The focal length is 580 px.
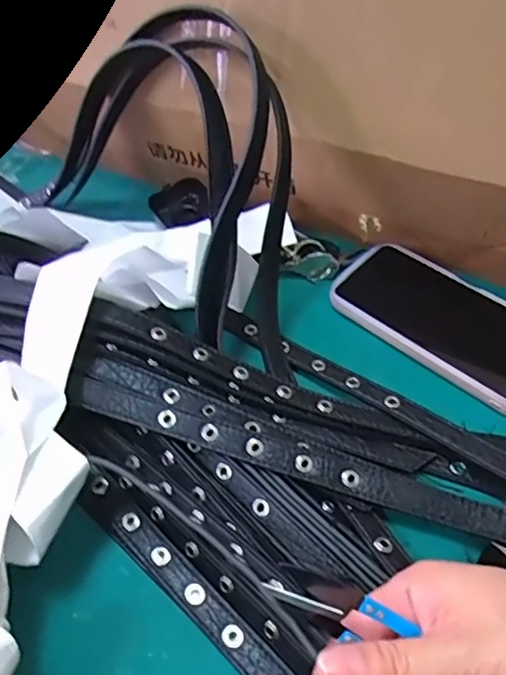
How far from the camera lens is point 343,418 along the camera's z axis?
37.0 cm

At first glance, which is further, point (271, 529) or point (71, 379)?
point (71, 379)

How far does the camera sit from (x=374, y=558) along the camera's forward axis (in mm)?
311

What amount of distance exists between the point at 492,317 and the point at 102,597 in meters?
0.357

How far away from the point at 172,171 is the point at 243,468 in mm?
309

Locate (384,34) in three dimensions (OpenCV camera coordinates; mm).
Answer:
(93, -214, 413)

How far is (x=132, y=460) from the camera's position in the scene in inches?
14.21

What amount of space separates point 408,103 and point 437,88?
0.072 ft

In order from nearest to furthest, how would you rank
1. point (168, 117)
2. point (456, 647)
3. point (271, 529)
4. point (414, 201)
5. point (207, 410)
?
point (456, 647)
point (271, 529)
point (207, 410)
point (414, 201)
point (168, 117)

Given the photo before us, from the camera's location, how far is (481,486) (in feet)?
1.148

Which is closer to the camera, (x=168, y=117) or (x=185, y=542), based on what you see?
(x=185, y=542)

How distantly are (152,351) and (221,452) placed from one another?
8.0 centimetres

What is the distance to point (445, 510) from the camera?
0.329 m

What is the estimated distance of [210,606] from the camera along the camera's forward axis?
31.0cm

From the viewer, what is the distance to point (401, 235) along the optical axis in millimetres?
465

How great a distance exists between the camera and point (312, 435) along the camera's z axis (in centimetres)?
36.7

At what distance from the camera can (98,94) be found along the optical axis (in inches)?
17.72

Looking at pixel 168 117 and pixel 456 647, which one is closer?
pixel 456 647

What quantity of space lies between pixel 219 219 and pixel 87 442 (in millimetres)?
172

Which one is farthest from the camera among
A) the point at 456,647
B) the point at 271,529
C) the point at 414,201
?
the point at 414,201

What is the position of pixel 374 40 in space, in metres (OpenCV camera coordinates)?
(0.087, -0.212, 0.417)

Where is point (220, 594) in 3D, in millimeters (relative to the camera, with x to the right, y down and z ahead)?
(-17, 140, 312)

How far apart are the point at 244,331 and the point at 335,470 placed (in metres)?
0.139
